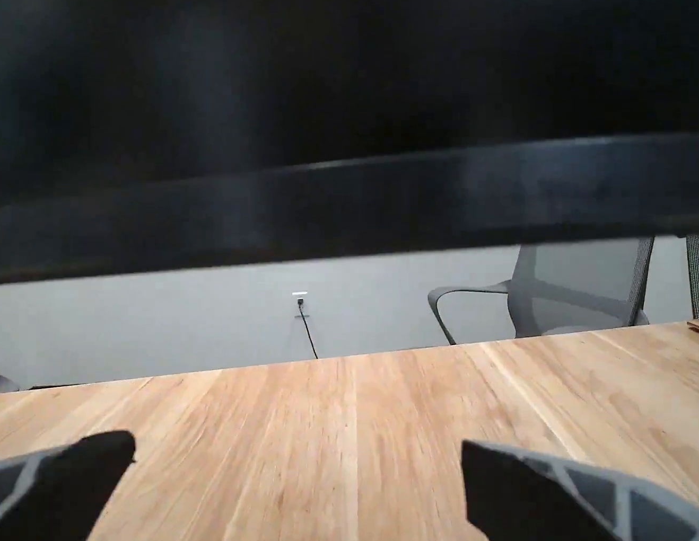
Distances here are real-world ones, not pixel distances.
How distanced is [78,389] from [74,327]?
1870 mm

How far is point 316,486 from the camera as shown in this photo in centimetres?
38.7

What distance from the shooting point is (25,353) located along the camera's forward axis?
7.286 ft

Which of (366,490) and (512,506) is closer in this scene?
(512,506)

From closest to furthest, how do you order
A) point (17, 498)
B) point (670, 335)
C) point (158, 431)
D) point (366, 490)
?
point (17, 498), point (366, 490), point (158, 431), point (670, 335)

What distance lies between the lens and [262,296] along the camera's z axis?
2.433m

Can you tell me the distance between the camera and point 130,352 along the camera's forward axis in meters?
2.333

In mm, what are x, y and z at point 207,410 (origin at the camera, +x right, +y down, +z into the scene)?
(-156, 155, 553)

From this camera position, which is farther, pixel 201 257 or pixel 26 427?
pixel 26 427

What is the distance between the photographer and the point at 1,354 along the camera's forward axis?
2203 mm

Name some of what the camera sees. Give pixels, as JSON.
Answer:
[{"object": "monitor", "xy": [208, 10]}]

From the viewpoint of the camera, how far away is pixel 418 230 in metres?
0.071

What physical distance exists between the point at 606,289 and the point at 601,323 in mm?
82

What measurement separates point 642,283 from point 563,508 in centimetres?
119.6

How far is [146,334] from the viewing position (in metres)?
2.349

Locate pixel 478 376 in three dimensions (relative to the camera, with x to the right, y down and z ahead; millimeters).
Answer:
(153, 121, 605)

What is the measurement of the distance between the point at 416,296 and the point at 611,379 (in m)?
1.887

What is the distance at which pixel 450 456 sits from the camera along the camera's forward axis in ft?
1.379
